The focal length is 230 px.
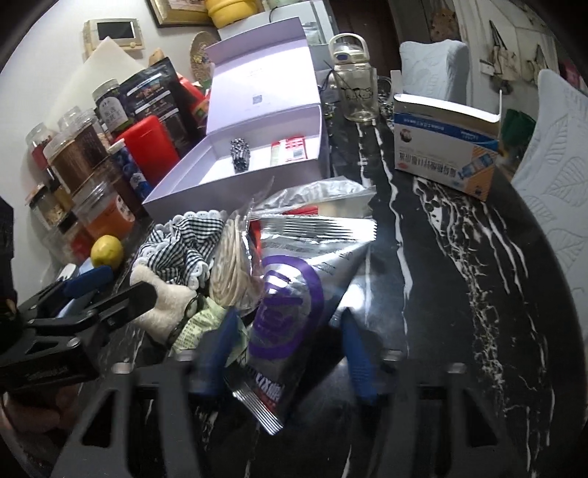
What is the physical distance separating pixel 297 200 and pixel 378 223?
0.082 meters

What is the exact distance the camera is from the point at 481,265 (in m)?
0.130

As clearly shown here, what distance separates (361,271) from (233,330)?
0.336 feet

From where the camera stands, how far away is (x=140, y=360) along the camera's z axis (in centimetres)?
15.5

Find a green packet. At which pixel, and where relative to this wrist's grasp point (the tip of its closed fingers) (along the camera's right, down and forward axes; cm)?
(206, 320), offset (-5.6, 1.0, 1.0)

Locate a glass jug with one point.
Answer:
(354, 88)

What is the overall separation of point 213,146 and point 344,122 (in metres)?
0.263

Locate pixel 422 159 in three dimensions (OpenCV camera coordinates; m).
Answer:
(0.144, -0.098, 0.199)

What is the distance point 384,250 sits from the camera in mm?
169

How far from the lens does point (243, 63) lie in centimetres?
36.1

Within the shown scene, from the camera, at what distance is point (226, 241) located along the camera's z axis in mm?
161

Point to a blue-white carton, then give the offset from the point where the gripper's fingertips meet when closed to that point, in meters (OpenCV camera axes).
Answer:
[445,146], offset (0.154, -0.140, 0.039)

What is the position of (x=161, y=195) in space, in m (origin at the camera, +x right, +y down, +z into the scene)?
(-0.176, -0.077, 0.270)

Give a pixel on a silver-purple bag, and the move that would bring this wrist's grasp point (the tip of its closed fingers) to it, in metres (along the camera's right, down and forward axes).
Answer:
(290, 305), offset (-0.001, -0.013, -0.035)

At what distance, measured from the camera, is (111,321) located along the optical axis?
9.0cm

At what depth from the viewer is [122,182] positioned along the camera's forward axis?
301 mm

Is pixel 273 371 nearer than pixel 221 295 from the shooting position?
Yes

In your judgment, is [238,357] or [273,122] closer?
[238,357]

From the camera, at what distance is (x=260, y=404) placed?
10.1 centimetres

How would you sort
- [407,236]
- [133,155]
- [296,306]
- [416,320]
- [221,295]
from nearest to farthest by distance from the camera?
[296,306] → [416,320] → [221,295] → [407,236] → [133,155]

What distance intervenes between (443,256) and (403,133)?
0.139 m
